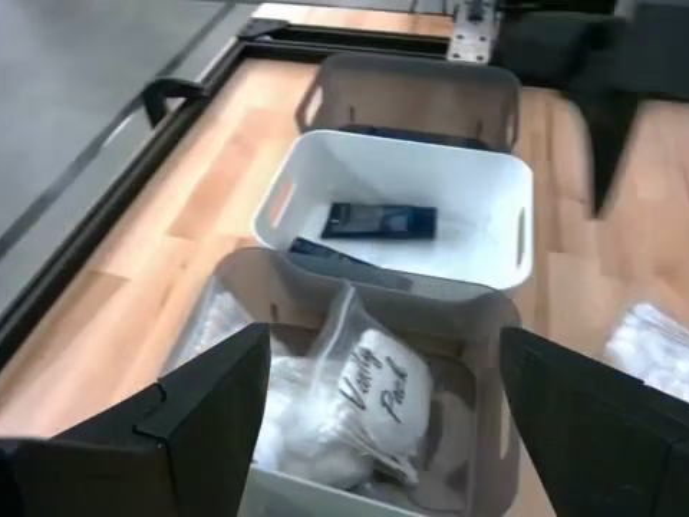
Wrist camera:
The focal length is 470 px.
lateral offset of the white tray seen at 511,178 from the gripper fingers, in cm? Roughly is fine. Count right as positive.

+13

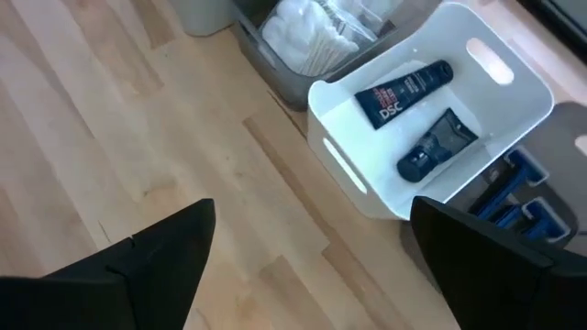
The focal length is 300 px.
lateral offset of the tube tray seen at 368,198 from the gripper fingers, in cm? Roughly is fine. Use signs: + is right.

+5

